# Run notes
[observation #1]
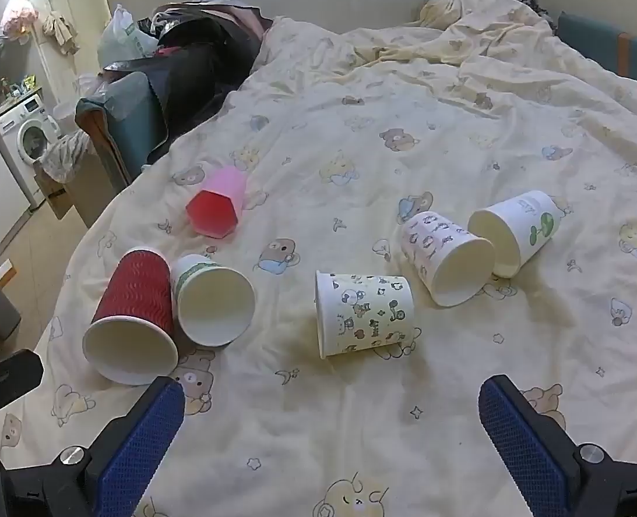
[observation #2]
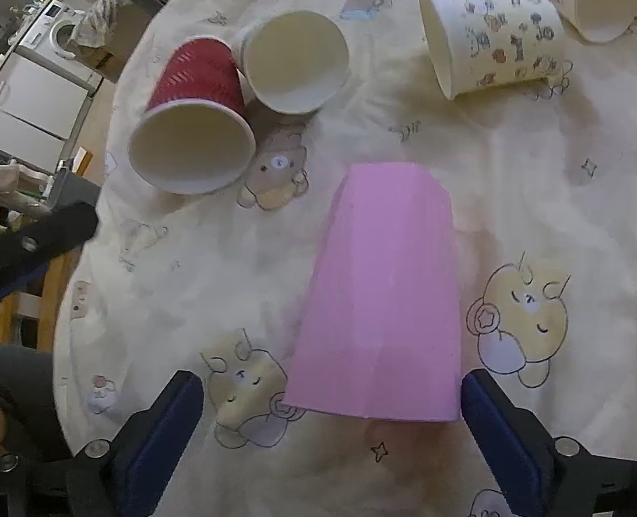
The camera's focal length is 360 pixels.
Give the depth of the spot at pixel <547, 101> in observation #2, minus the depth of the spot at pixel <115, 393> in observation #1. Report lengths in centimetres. -12.0 centimeters
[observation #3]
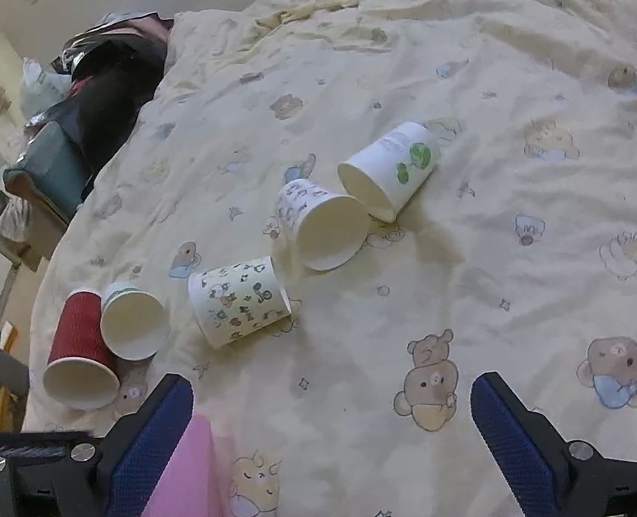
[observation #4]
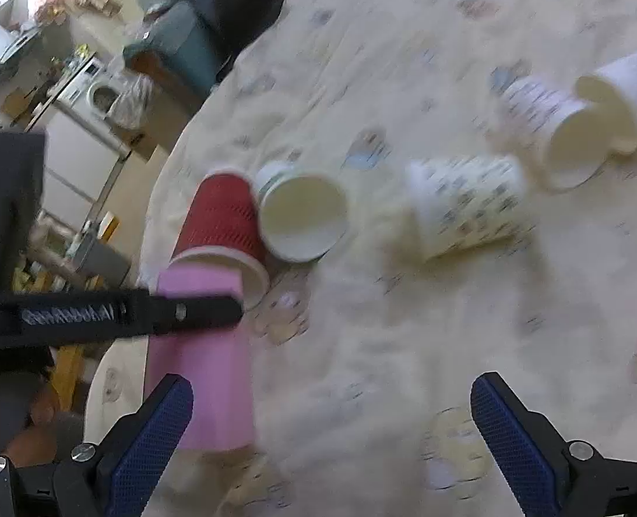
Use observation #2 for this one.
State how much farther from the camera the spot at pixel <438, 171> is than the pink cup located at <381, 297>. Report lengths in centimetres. About 6.8 centimeters
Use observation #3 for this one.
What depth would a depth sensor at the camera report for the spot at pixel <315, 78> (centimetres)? About 55.3 centimeters
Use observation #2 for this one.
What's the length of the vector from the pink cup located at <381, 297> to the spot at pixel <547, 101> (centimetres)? About 15.6 centimeters
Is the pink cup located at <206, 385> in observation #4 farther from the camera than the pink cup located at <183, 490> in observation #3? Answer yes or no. No
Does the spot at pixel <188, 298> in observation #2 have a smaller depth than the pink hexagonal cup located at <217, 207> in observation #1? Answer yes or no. Yes
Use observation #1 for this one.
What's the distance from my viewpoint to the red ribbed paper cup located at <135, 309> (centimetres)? About 26.0 centimeters
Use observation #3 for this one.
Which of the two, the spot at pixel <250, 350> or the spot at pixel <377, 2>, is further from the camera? The spot at pixel <377, 2>
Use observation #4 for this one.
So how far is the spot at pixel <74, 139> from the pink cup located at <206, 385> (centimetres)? About 279.0 centimeters
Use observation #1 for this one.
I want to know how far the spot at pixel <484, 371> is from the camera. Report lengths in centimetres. About 24.5 centimeters
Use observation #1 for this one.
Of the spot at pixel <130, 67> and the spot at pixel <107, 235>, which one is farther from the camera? The spot at pixel <130, 67>
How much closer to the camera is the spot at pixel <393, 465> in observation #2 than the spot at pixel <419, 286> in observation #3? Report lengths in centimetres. 13.5 centimeters
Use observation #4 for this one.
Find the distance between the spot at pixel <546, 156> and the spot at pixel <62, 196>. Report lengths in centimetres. About 268.4 centimeters
